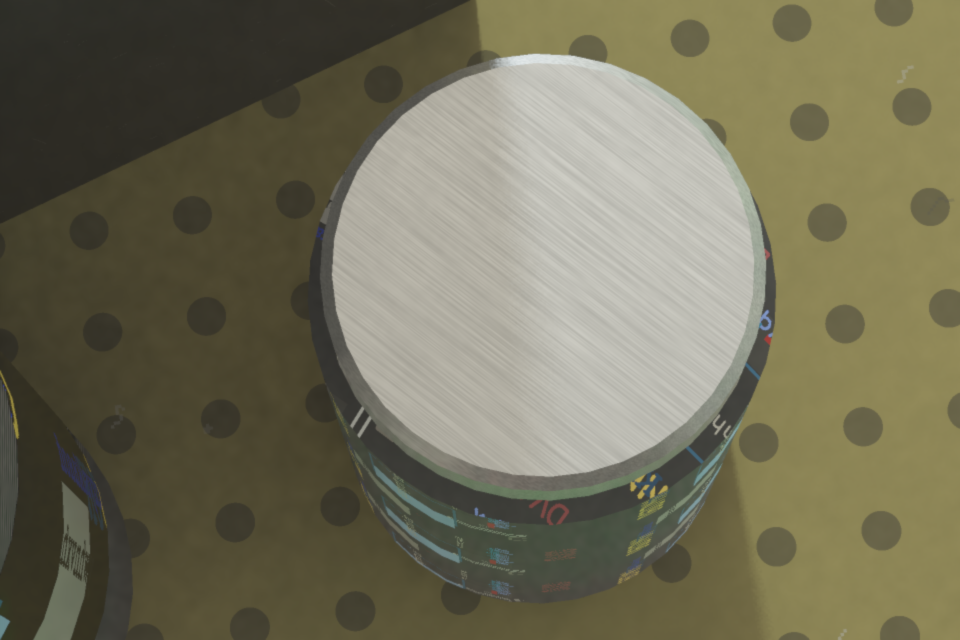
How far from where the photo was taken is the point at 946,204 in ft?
2.187

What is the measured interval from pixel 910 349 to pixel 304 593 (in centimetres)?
13.2

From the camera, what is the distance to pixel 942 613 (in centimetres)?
65.1

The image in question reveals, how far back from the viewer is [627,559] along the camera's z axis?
1.984 ft

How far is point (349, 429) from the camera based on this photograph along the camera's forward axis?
53.4cm

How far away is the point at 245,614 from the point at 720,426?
161 mm

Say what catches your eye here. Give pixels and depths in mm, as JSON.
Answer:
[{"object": "jar", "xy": [540, 322], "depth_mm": 507}]

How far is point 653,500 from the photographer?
0.528 meters

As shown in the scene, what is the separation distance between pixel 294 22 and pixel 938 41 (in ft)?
0.449

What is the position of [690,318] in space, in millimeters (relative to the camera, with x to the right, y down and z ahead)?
(33, 0, 507)

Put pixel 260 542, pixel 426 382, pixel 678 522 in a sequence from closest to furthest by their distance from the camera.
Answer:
pixel 426 382, pixel 678 522, pixel 260 542

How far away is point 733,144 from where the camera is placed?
0.669 meters

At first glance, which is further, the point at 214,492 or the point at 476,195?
the point at 214,492

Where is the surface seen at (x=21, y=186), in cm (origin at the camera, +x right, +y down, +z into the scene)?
(-9.1, -2.7, 64.9)

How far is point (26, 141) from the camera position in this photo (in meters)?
0.623

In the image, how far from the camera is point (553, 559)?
1.873ft

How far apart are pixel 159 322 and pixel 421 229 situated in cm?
16.4

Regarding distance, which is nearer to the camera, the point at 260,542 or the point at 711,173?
the point at 711,173
